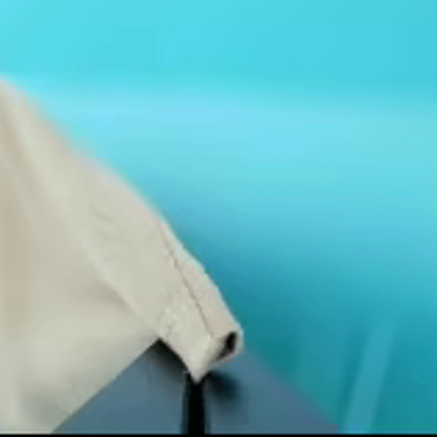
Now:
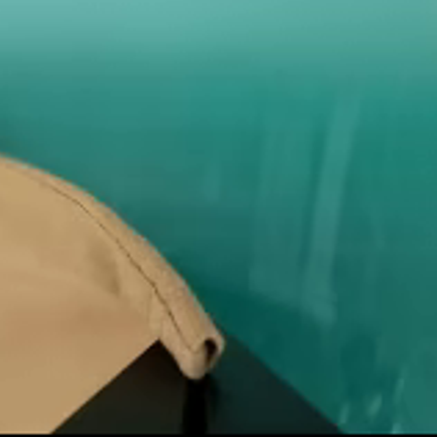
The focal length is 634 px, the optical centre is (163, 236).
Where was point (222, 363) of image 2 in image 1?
on the gripper
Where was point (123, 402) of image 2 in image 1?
on the gripper
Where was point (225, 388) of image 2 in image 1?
on the gripper
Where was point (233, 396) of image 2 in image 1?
on the gripper
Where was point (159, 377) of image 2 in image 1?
on the gripper
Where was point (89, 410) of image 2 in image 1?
on the gripper
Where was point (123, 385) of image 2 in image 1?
on the gripper
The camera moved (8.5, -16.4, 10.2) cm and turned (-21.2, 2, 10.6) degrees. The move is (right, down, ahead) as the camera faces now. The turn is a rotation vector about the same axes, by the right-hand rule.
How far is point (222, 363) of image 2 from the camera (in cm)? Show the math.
In image 1: it moves with the camera, so can't triangulate
Depth by eye ≈ 13.5 cm
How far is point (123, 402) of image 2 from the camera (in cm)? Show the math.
In image 1: it moves with the camera, so can't triangulate
Depth by eye ≈ 11.6 cm
